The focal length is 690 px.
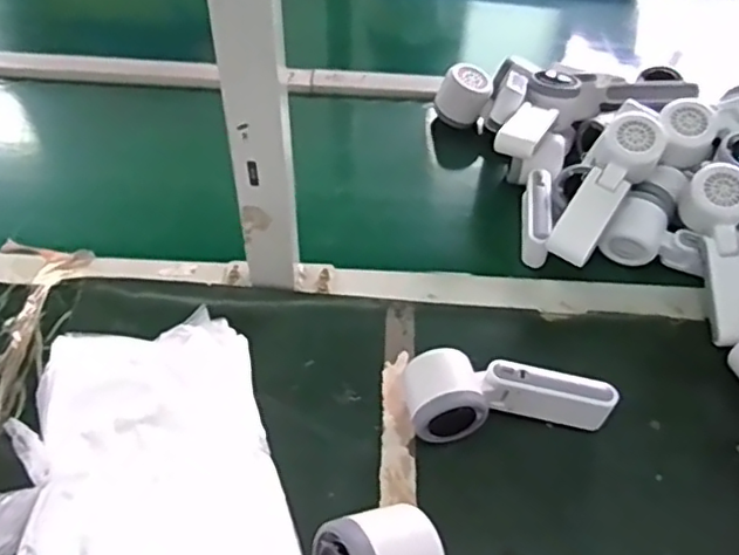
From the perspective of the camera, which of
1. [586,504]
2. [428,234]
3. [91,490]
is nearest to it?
[91,490]

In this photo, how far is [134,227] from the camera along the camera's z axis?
182.6cm

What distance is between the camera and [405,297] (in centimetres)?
63.7

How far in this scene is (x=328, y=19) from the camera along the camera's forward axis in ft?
3.74

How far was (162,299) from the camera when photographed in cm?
60.6

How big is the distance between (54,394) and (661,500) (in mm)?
455

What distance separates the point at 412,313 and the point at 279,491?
8.24 inches

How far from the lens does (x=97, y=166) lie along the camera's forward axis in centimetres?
178.9

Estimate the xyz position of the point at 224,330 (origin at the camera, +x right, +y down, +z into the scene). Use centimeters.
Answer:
(-11.4, 4.2, 55.1)

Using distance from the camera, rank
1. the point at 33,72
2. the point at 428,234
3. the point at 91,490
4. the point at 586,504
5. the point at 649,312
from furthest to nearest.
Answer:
the point at 33,72 > the point at 428,234 > the point at 649,312 > the point at 586,504 > the point at 91,490

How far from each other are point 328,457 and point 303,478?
29 mm

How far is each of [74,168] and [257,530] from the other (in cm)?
156.3

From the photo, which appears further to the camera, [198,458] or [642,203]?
[642,203]

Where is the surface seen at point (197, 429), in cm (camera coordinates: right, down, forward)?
(-12.2, 10.8, 49.7)

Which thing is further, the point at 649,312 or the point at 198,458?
the point at 649,312

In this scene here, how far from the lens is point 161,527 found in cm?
45.0

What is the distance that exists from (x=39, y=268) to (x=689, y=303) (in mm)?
615

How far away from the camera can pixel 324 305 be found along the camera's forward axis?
630mm

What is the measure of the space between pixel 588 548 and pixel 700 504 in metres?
0.10

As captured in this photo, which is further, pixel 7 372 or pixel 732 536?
pixel 7 372

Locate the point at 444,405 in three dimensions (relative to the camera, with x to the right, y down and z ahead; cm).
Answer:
(5.6, 9.5, 51.0)

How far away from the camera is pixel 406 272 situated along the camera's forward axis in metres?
0.67

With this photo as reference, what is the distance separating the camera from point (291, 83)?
34.59 inches
